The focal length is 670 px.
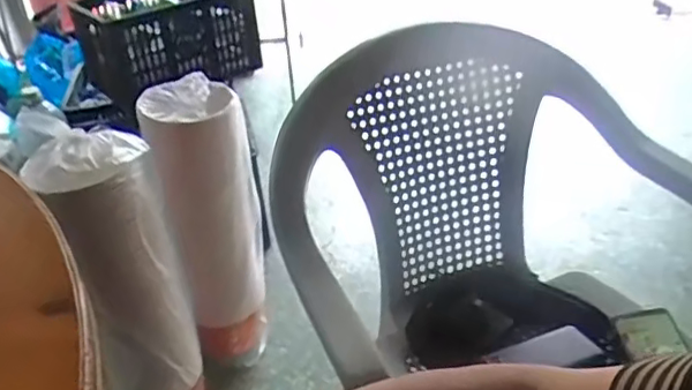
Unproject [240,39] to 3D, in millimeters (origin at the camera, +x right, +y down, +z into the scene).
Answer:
(-280, -412, 1769)

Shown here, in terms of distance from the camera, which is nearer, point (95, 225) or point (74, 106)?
point (95, 225)

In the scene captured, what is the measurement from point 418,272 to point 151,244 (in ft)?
1.352

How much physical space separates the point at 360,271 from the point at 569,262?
55.7cm

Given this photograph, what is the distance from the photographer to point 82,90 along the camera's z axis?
197.1 cm

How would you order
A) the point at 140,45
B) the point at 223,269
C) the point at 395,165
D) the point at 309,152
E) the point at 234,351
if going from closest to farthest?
the point at 309,152
the point at 395,165
the point at 223,269
the point at 234,351
the point at 140,45

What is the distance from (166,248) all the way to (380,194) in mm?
383

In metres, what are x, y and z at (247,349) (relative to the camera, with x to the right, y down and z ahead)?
(-0.209, 0.326, 1.411)

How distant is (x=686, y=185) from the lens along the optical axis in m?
0.777

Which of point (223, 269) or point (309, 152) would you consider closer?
point (309, 152)

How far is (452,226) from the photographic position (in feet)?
3.271

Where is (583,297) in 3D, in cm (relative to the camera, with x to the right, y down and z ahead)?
(35.0, 15.1, 98.5)

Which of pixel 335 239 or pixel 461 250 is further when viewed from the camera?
pixel 335 239

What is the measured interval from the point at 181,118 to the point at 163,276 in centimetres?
26.4

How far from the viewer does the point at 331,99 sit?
2.632 ft

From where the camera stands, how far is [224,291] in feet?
4.254

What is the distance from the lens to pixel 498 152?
0.974 meters

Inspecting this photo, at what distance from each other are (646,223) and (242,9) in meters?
1.184

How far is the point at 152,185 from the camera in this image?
1.040m

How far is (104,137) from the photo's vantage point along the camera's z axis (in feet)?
3.165

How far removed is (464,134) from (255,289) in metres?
0.590

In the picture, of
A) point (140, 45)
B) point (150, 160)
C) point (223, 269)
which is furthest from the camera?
point (140, 45)

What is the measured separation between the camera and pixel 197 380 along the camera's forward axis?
1.204 m
